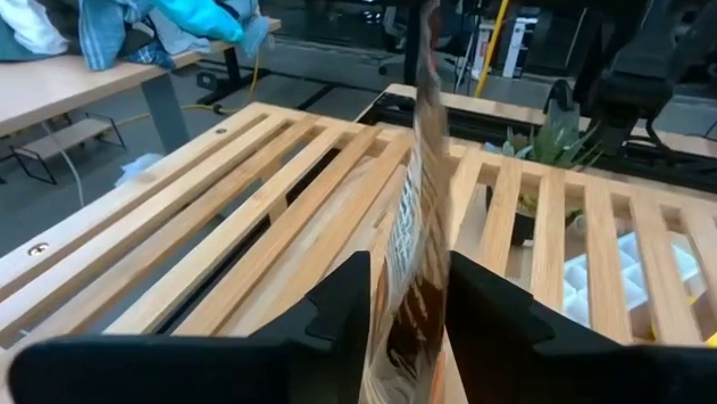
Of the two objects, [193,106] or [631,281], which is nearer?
[631,281]

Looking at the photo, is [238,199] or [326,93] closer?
[238,199]

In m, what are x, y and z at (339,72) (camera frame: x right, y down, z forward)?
(-0.163, -1.100, 3.131)

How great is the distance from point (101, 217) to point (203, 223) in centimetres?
5.9

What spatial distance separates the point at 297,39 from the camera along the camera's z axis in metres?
3.622

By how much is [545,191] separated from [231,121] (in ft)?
0.816

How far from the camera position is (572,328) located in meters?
0.060

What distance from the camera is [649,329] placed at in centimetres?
16.1

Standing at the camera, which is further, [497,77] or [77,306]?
[497,77]

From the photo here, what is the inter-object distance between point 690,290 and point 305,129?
0.261 metres

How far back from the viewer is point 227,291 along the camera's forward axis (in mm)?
172

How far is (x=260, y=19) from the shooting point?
126.9 centimetres

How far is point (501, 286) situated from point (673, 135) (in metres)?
0.771

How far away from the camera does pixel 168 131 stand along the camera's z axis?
4.933ft

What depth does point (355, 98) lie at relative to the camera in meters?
2.779

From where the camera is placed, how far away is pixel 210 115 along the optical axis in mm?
2525

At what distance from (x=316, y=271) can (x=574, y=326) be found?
13.5cm

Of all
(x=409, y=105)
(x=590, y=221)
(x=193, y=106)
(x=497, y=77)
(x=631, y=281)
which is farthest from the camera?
(x=497, y=77)

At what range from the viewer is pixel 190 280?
0.177 metres

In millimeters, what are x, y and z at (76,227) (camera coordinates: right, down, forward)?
(-158, 14, 206)

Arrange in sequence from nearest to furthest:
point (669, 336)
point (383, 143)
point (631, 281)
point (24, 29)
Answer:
1. point (669, 336)
2. point (631, 281)
3. point (383, 143)
4. point (24, 29)

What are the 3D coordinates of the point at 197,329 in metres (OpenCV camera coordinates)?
(-0.068, 0.054, 0.155)

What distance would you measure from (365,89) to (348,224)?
2822 millimetres
